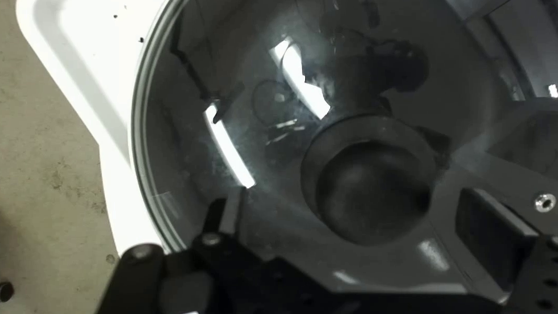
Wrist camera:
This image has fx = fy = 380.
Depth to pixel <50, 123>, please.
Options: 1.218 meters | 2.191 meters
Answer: 1.218 meters
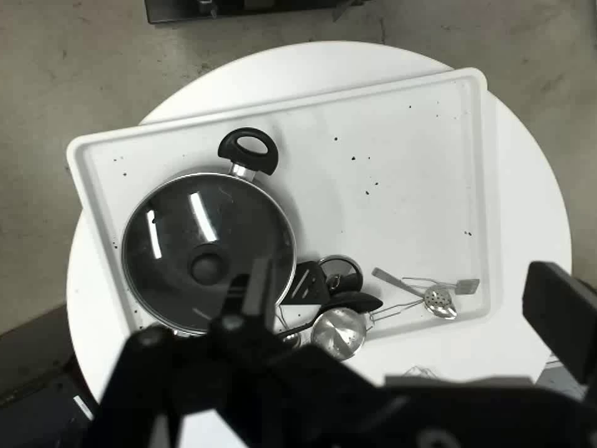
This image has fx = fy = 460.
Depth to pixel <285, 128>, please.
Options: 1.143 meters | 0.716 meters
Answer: 0.716 meters
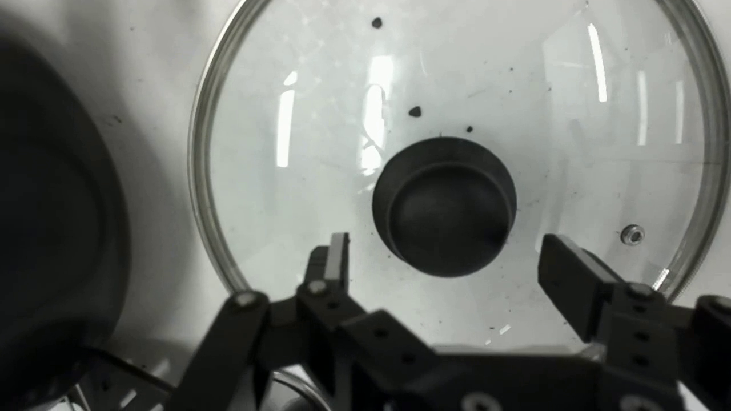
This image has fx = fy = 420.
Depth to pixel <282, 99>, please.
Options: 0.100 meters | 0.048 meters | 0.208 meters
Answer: 0.208 meters
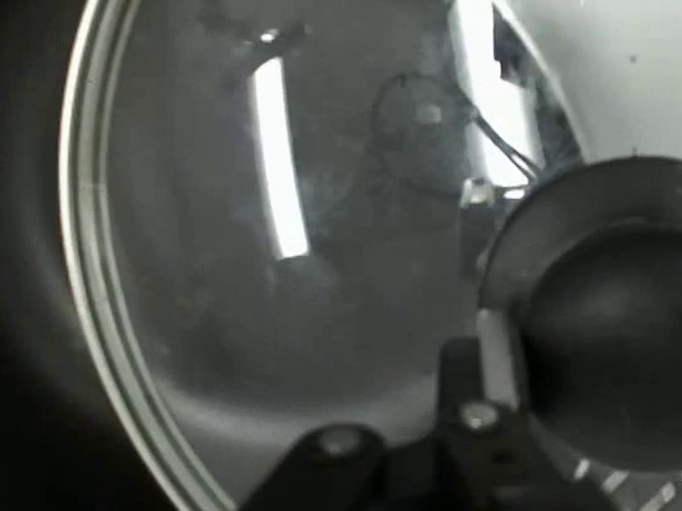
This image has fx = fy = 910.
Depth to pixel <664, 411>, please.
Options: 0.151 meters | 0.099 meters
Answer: 0.151 meters
